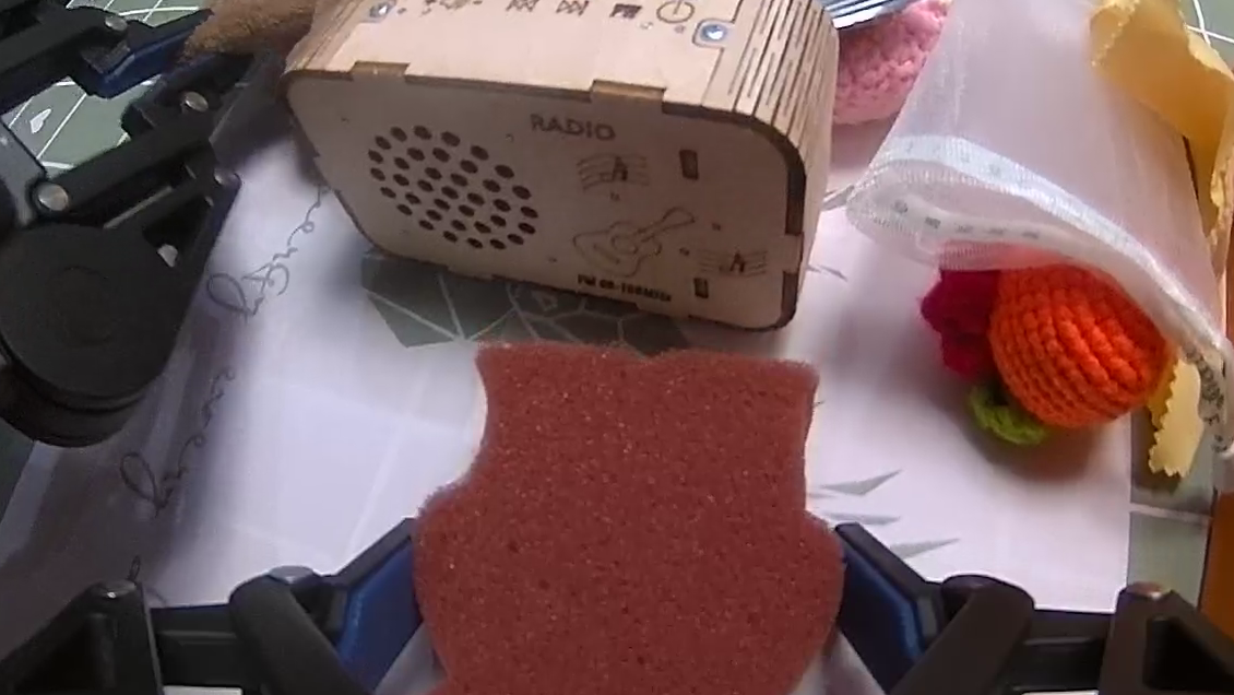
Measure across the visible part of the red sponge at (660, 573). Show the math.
Physical size ≈ 6.6 cm
Endpoints: (414, 560), (840, 583)
Size in the image = √((840 − 414)² + (583 − 560)²) = 427 px
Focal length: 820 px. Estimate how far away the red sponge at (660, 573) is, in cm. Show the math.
Distance = focal length × physical size ÷ size in the image = 820 × 6.6 ÷ 427 = 12.7 cm
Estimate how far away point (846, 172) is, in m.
0.216
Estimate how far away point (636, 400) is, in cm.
13.8
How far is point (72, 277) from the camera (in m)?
0.129
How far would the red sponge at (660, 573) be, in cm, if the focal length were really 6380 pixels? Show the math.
Distance = focal length × physical size ÷ size in the image = 6380 × 6.6 ÷ 427 = 98.6 cm
